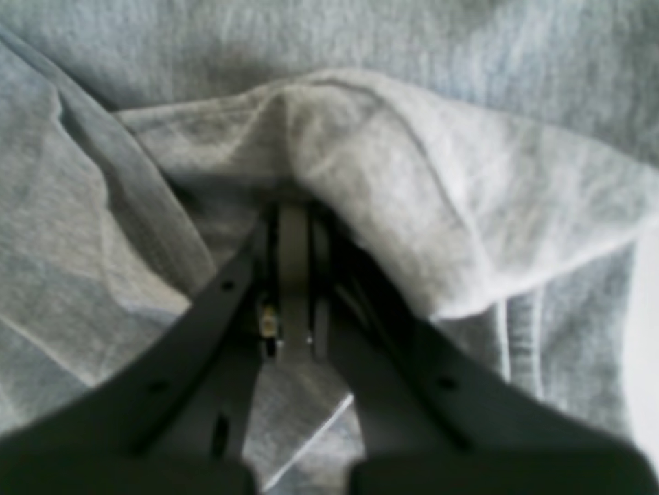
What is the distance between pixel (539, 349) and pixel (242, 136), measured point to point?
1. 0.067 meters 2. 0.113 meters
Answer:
2
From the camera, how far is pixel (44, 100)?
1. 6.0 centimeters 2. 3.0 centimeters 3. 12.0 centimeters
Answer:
3
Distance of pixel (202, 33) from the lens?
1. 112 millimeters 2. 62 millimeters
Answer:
1
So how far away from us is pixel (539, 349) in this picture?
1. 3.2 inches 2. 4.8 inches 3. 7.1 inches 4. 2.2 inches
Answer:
2
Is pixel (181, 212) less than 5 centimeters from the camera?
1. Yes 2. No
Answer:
2
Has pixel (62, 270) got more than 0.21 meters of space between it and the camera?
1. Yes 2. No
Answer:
2
